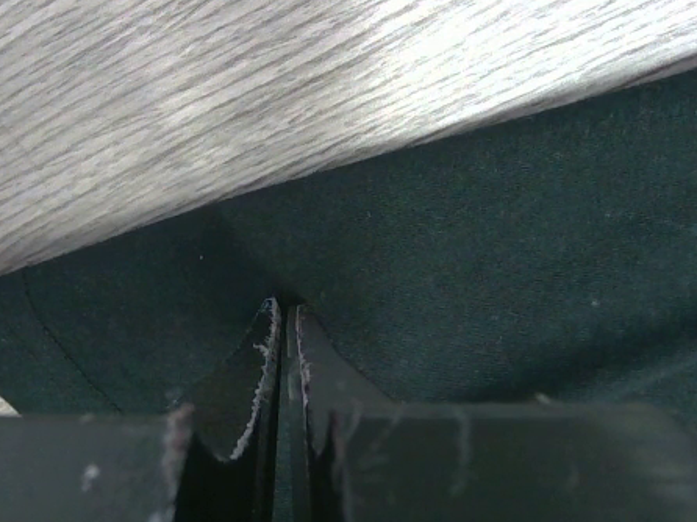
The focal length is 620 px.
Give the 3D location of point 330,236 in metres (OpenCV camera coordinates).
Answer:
(-0.004, -0.006, 0.142)

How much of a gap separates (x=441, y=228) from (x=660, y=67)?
55mm

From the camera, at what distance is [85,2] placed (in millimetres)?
120

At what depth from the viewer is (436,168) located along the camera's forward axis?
0.135 meters

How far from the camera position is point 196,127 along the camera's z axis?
13.2 cm

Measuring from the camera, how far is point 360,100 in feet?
0.428

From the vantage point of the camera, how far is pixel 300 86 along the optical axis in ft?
0.423

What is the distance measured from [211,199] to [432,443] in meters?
0.113

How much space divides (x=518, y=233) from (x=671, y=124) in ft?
0.124

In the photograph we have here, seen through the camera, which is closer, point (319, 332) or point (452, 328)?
point (319, 332)

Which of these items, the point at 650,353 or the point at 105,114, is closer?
the point at 105,114

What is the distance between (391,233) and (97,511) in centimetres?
11.5

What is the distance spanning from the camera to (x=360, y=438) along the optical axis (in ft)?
0.121

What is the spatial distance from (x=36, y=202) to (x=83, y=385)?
4.8cm

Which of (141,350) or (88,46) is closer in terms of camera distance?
(88,46)

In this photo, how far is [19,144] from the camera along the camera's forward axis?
13.2 cm

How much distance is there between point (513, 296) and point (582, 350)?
0.023 m

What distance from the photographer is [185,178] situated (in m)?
0.137

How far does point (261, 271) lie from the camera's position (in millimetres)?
145

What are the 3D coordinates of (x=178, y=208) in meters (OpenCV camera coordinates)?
(-0.039, -0.012, 0.140)

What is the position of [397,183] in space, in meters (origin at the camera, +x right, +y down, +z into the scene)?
(0.011, -0.017, 0.137)
